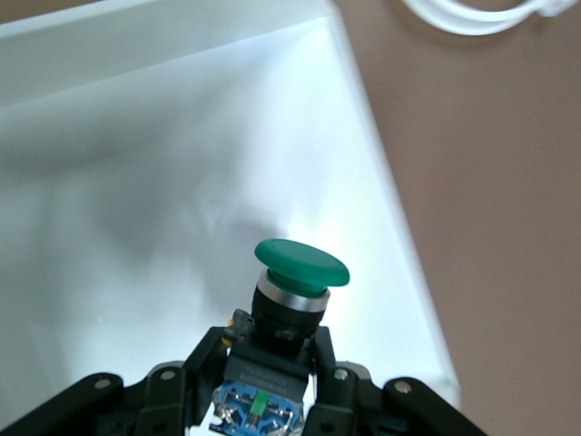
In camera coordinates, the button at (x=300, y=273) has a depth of 5.3 inches.
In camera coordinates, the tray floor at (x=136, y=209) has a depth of 10.2 inches.
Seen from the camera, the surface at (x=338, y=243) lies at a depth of 10.9 inches.
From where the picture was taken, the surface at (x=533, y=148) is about 12.1 inches away.
